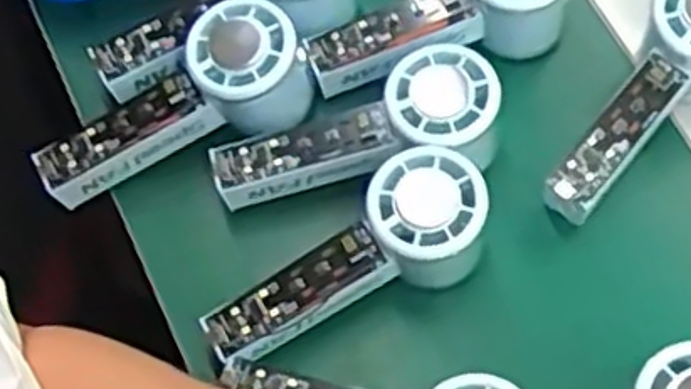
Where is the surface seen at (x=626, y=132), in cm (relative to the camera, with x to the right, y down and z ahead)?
(14.4, -3.2, 52.1)

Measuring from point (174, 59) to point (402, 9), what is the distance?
0.127 metres

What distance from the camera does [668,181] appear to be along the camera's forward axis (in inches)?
22.32

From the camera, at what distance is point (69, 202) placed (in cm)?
54.8

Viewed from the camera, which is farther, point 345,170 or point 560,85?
point 560,85

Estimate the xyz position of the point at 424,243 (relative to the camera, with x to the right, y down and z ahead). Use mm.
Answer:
(38, 23, 483)

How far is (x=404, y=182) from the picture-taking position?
494 millimetres

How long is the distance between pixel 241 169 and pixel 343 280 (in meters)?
0.086

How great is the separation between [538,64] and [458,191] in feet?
0.460

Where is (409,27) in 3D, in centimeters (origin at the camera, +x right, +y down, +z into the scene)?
(3.5, -9.0, 55.6)

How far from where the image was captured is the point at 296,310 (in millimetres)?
492

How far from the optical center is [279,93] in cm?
53.0

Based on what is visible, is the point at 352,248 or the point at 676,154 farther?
the point at 676,154

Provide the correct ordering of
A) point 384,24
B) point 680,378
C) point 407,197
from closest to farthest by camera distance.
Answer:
point 680,378 → point 407,197 → point 384,24

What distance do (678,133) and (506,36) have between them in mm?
111

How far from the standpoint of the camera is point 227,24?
531 millimetres

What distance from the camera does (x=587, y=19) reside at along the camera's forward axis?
581mm

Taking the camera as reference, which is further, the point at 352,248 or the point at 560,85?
the point at 560,85

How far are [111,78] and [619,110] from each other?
0.271 m

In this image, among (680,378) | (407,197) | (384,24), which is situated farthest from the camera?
(384,24)

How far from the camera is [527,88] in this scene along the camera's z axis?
60.0cm

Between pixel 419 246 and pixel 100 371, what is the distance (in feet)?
0.518

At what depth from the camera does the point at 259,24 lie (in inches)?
20.77
